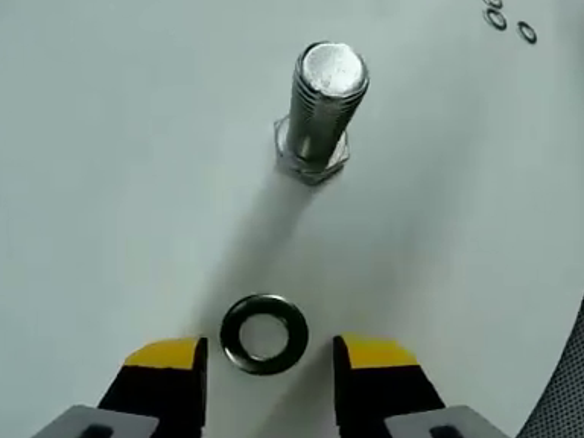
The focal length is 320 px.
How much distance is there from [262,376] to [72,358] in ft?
0.321

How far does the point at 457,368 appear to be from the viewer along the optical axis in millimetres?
134

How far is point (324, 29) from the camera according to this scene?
14.6 centimetres

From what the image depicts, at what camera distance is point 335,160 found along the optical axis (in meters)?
0.128

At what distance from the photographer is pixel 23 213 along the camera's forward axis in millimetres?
129

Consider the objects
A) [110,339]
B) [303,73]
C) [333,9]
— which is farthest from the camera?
[333,9]

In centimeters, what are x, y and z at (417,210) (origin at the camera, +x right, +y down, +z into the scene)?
(5.8, -0.3, 14.0)

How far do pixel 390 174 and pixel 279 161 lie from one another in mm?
51

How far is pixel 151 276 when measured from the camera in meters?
0.131

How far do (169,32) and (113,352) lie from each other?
167 millimetres

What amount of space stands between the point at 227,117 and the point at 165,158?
0.112 feet

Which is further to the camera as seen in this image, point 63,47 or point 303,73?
point 63,47

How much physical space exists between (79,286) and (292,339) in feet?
0.340

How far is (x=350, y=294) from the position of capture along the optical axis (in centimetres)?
13.5

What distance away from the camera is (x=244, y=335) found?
13.1cm

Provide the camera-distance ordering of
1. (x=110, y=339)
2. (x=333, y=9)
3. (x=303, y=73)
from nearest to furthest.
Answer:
(x=303, y=73) < (x=110, y=339) < (x=333, y=9)

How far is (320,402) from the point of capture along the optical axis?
130 mm

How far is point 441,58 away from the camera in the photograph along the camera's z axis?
0.487 feet

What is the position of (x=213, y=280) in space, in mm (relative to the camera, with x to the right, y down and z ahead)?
(-33, 27, 133)

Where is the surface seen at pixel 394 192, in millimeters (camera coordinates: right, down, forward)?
(47, -11, 140)

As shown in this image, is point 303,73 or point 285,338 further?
point 285,338

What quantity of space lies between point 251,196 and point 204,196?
0.021 metres

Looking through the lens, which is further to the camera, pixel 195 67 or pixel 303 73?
pixel 195 67
